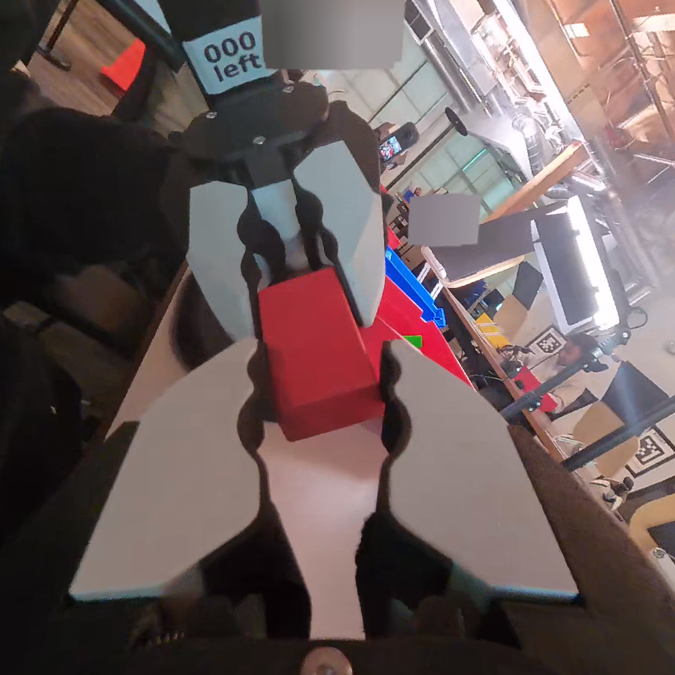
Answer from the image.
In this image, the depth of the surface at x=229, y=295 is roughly 16.2 centimeters.
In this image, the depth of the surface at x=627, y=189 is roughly 510.9 centimeters.
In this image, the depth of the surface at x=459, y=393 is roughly 10.3 centimeters.
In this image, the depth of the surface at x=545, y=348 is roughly 382.9 centimeters.
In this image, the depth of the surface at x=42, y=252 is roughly 32.7 centimeters.
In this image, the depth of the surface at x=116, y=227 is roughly 32.1 centimeters.
